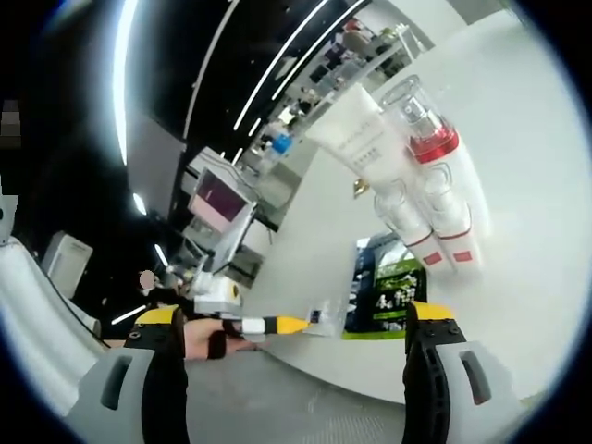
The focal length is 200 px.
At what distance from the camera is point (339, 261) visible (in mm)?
336

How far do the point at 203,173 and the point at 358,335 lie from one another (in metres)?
0.731

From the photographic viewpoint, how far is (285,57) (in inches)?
130.41

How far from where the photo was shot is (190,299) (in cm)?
28.0

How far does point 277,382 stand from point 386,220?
1.022 feet

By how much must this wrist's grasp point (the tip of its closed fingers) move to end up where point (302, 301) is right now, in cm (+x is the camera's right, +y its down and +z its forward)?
(0.7, 9.4, 22.5)

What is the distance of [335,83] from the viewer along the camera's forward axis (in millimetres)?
3429

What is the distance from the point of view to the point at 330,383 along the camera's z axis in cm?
18.0

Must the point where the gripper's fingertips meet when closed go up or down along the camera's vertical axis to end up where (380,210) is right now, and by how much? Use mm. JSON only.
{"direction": "up", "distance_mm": 64}

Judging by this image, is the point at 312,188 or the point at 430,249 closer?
the point at 430,249

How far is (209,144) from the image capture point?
13.752ft

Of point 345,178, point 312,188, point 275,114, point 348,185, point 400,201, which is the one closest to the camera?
point 400,201

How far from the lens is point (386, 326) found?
178 millimetres

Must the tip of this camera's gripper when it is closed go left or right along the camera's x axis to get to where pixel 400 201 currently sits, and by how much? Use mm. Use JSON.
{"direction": "right", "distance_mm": 59}

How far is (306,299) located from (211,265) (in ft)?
2.015

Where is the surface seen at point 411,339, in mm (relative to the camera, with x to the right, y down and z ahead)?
(54, 54, 66)

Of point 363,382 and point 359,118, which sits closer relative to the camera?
point 359,118

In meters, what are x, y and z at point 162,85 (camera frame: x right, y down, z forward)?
(-1.876, -1.962, 1.803)

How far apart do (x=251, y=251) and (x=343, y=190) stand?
1.531 m

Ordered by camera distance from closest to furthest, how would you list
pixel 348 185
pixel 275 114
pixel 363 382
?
pixel 363 382
pixel 348 185
pixel 275 114

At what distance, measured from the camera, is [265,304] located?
47.3 cm

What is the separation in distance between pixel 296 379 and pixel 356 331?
129mm

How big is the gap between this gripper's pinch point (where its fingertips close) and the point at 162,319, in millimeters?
96

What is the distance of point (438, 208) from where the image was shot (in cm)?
9.5

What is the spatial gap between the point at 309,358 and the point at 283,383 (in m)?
0.072

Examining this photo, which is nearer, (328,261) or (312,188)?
(328,261)

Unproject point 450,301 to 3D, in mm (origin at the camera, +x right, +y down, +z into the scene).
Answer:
(151, 75, 131)
